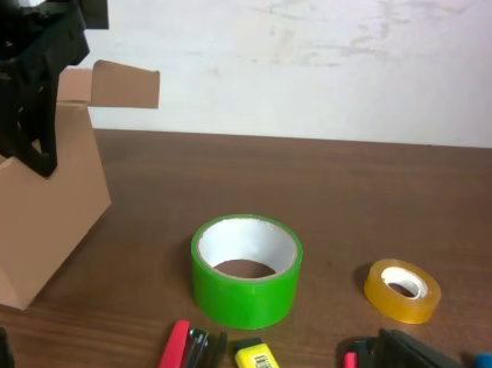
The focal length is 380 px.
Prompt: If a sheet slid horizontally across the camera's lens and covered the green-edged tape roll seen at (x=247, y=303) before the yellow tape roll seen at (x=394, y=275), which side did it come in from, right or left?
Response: Left

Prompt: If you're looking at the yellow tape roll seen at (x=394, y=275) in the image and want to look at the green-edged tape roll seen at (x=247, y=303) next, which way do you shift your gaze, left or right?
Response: Left

